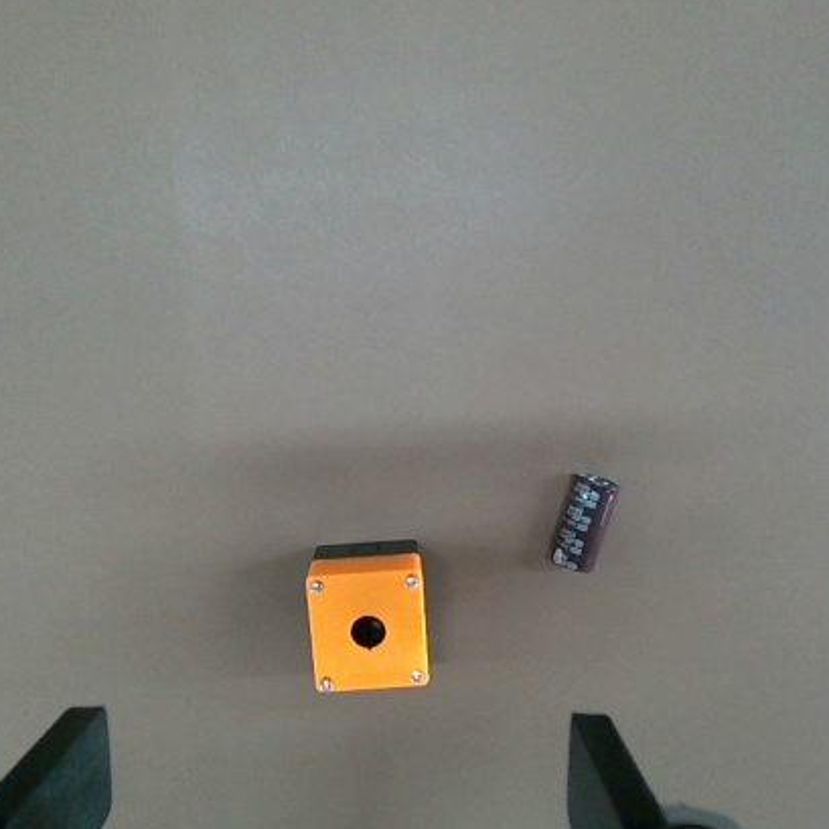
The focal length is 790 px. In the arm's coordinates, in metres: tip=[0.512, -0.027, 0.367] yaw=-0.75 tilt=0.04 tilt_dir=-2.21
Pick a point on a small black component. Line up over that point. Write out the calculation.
Small black component: at (586, 521)
Spot straight below the gripper: (374, 448)
Gap right in the picture ≈ 0.140 m
Gap up in the picture ≈ -0.047 m
Picture right, in the arm's axes = (cos(yaw), sin(yaw)) = (cos(-0.75), sin(-0.75)) = (0.732, -0.682)
Picture up, in the arm's axes = (-sin(yaw), cos(yaw)) = (0.682, 0.732)
Move = gap right · picture right + gap up · picture up = 0.140 · (0.732, -0.682) + (-0.047) · (0.682, 0.732) = (0.070, -0.130) m
Goal = tip + move = (0.512, -0.027) + (0.070, -0.130) = (0.582, -0.157) m
Distance to move = √(0.070² + (-0.130)²) = 0.148 m
Lined up before moving (within 0.02 m)? 0.148 ≥ 0.02, so no
